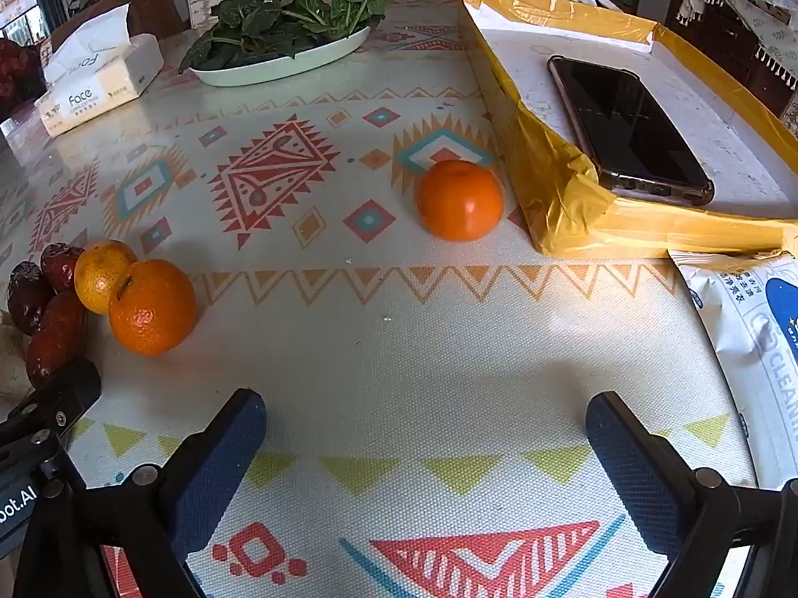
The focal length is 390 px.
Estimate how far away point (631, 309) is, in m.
0.136
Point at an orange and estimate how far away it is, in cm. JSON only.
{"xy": [460, 201], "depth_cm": 13.7}
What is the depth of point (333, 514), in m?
0.095
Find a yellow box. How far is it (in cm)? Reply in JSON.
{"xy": [572, 215], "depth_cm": 12.3}
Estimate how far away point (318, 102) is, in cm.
23.1
